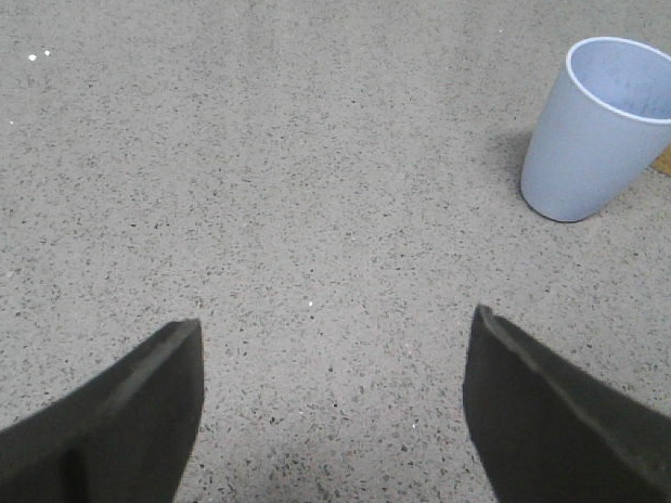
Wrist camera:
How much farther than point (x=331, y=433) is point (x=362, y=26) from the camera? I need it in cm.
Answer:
21.5 cm
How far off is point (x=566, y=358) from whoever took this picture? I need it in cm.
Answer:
31.2 cm
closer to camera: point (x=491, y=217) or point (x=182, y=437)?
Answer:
point (x=182, y=437)
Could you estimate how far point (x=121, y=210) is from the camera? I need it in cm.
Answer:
34.3 cm
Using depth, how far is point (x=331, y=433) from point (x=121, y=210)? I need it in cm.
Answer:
19.2 cm
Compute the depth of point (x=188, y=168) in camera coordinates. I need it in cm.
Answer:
36.9 cm
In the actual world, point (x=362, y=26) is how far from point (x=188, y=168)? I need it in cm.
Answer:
23.5 cm
